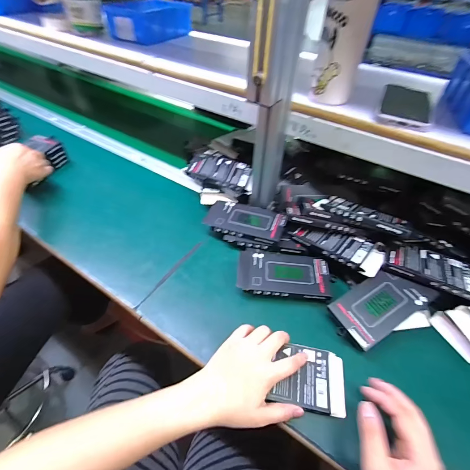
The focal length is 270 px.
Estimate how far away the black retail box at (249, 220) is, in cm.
53.9
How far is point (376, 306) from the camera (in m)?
0.413
